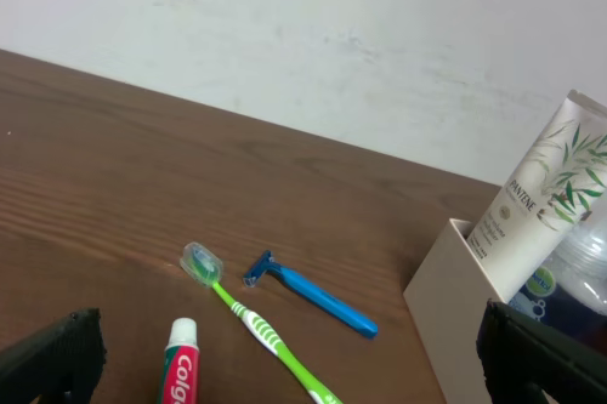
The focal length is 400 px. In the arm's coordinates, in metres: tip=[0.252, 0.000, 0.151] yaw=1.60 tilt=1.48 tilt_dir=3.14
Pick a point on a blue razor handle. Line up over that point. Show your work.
Blue razor handle: at (298, 283)
Where the gripper would land: below the picture
Error right in the picture ≈ 0.058 m
Error up in the picture ≈ 0.172 m
Picture right, in the arm's axes = (cos(yaw), sin(yaw)) = (cos(1.60), sin(1.60)) = (-0.029, 1.000)
Picture up, in the arm's axes = (-sin(yaw), cos(yaw)) = (-1.000, -0.029)
Move = error right × picture right + error up × picture up = 0.058 × (-0.029, 1.000) + 0.172 × (-1.000, -0.029) = (-0.174, 0.053) m
New position = tip + move = (0.252, 0.000) + (-0.174, 0.053) = (0.078, 0.053) m
Length of the move = √((-0.174)² + 0.053²) = 0.182 m
Lined up already (within 0.02 m)? 0.182 ≥ 0.02, so no
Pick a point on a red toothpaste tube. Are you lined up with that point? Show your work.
Red toothpaste tube: at (181, 351)
Where the gripper would land: below the picture
Error right in the picture ≈ -0.020 m
Error up in the picture ≈ 0.088 m
Picture right, in the arm's axes = (cos(yaw), sin(yaw)) = (cos(1.60), sin(1.60)) = (-0.029, 1.000)
Picture up, in the arm's axes = (-sin(yaw), cos(yaw)) = (-1.000, -0.029)
Move = error right × picture right + error up × picture up = -0.020 × (-0.029, 1.000) + 0.088 × (-1.000, -0.029) = (-0.087, -0.023) m
New position = tip + move = (0.252, 0.000) + (-0.087, -0.023) = (0.165, -0.023) m
Length of the move = √((-0.087)² + (-0.023)²) = 0.090 m
Lined up (within 0.02 m)? 0.090 ≥ 0.02, so no
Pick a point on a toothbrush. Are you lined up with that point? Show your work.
Toothbrush: at (200, 263)
Where the gripper would land: below the picture
Error right in the picture ≈ -0.022 m
Error up in the picture ≈ 0.173 m
Picture right, in the arm's axes = (cos(yaw), sin(yaw)) = (cos(1.60), sin(1.60)) = (-0.029, 1.000)
Picture up, in the arm's axes = (-sin(yaw), cos(yaw)) = (-1.000, -0.029)
Move = error right × picture right + error up × picture up = -0.022 × (-0.029, 1.000) + 0.173 × (-1.000, -0.029) = (-0.172, -0.027) m
New position = tip + move = (0.252, 0.000) + (-0.172, -0.027) = (0.080, -0.027) m
Length of the move = √((-0.172)² + (-0.027)²) = 0.174 m
Lined up (within 0.02 m)? 0.174 ≥ 0.02, so no
